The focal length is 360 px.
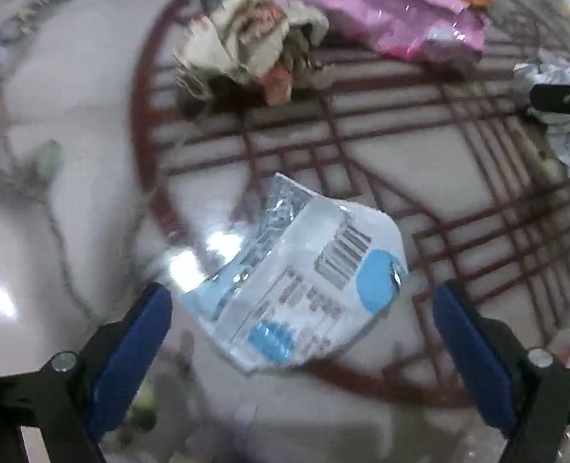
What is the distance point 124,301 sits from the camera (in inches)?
6.23

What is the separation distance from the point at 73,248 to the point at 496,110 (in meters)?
0.28

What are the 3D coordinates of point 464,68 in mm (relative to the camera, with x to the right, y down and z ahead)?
(136, -121, 228)

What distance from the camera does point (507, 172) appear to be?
20.2 centimetres

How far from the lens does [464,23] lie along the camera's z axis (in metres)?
0.19

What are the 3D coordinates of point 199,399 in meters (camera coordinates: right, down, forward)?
(-0.039, 0.077, 0.149)

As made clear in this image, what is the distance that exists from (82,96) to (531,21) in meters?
0.43

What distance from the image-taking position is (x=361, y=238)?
0.15 m

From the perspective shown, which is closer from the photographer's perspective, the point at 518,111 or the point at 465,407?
the point at 465,407

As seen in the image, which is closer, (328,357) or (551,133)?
(328,357)

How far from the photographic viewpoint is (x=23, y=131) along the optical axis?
0.585 feet

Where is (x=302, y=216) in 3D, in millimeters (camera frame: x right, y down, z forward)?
(7, -6, 149)

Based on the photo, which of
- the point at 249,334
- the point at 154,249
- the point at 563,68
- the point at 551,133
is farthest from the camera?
the point at 563,68

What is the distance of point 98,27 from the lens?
0.21 metres

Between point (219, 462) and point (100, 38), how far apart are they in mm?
269

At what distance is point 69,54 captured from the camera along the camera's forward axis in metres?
0.20

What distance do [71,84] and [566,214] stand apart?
35.1 centimetres

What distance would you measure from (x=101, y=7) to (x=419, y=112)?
0.25 metres

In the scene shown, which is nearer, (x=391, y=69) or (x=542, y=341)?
(x=542, y=341)

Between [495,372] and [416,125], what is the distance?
0.17 meters

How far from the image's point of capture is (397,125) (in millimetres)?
203

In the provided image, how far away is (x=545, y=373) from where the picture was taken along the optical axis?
2.51 inches

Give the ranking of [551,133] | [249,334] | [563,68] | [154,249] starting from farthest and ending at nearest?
[563,68] → [551,133] → [154,249] → [249,334]
